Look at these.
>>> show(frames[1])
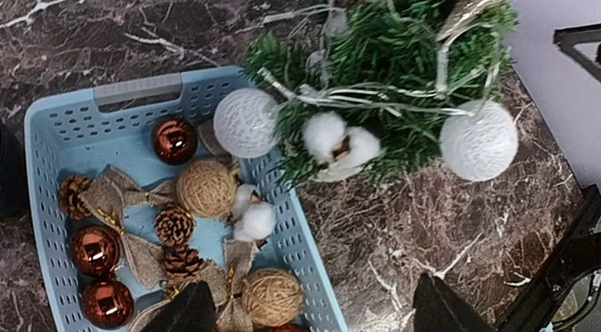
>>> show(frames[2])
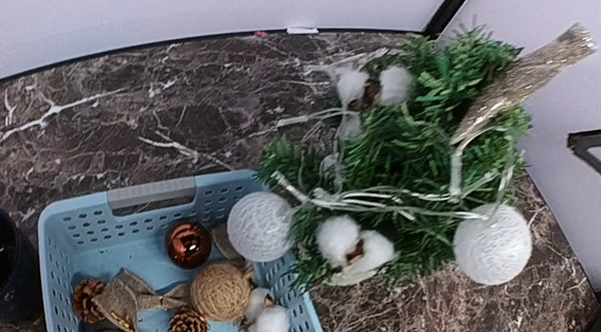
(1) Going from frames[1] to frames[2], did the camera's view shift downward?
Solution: No
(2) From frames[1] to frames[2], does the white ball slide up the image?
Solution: No
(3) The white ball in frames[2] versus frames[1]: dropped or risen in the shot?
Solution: Dropped
